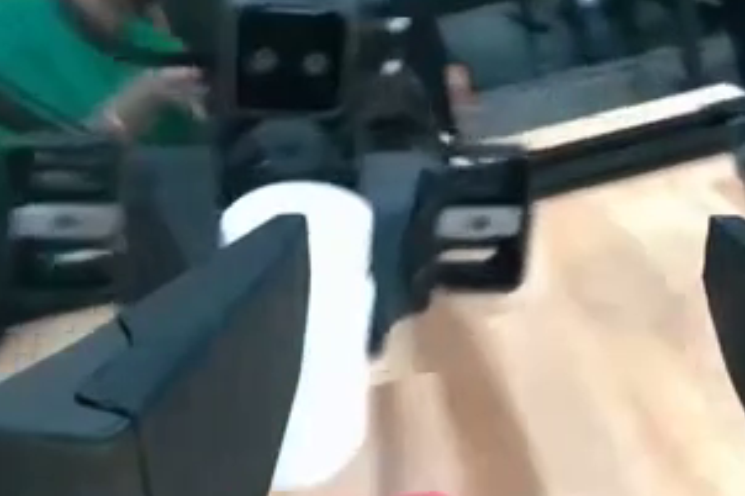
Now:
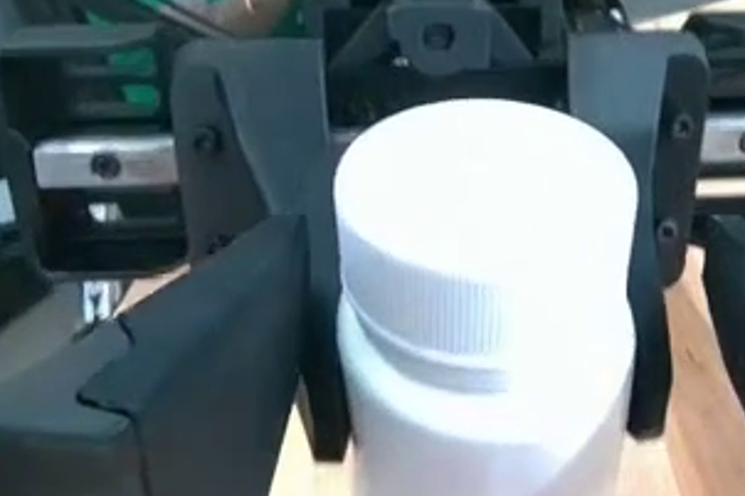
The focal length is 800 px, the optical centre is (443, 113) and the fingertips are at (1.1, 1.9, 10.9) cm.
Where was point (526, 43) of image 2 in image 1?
[343, 155]
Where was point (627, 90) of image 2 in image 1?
[395, 188]
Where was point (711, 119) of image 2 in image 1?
[453, 209]
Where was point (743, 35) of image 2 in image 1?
[480, 158]
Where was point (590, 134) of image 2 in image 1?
[364, 213]
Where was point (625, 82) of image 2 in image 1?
[394, 184]
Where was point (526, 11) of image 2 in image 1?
[344, 136]
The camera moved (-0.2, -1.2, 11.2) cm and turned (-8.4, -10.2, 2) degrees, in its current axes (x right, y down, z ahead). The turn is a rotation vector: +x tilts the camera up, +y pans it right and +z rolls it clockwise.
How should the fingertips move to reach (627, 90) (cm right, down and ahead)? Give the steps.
In image 1: (395, 188)
Lens distortion: small
Corrected for the turn = (395, 188) rotated by (8.4, 10.2, -2) degrees = (539, 69)
Shift in x = 539 - 627 = -88 px
Pixels from centre = 539 - 443 = 96 px
Depth = (focal length * move right - pixels from centre * move ahead) / shift = (800 * (-0.2) - 96 * 11.2) / (-88) = (-160 - 1075.2) / (-88) = -1235.2 / (-88) = 14.0 cm
Right of the camera = (x - centre x) * depth / focal length = (627 - 443) * 14.0 / 800 = 3.2 cm
Down from the camera = (y - centre y) * depth / focal length = (90 - 113) * 14.0 / 800 = -0.4 cm
From the fingertips = (right, down, depth) - fingertips = (3.2, -0.4, 14.0) - (1.1, 1.9, 10.9) = (2.1, -2.3, 3.1) cm
Is that point where the fingertips would close? no
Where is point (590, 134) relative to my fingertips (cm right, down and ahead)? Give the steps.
In image 1: (364, 213)
Lens distortion: small
Corrected for the turn = (364, 213) rotated by (8.4, 10.2, -2) degrees = (509, 95)
Shift in x = 509 - 590 = -81 px
Pixels from centre = 509 - 443 = 66 px
Depth = (focal length * move right - pixels from centre * move ahead) / shift = (800 * (-0.2) - 66 * 11.2) / (-81) = (-160 - 739.2) / (-81) = -899.2 / (-81) = 11.1 cm
Right of the camera = (x - centre x) * depth / focal length = (590 - 443) * 11.1 / 800 = 2.0 cm
Down from the camera = (y - centre y) * depth / focal length = (134 - 113) * 11.1 / 800 = 0.3 cm
From the fingertips = (right, down, depth) - fingertips = (2.0, 0.3, 11.1) - (1.1, 1.9, 10.9) = (0.9, -1.6, 0.2) cm
Is that point where the fingertips would close? maybe
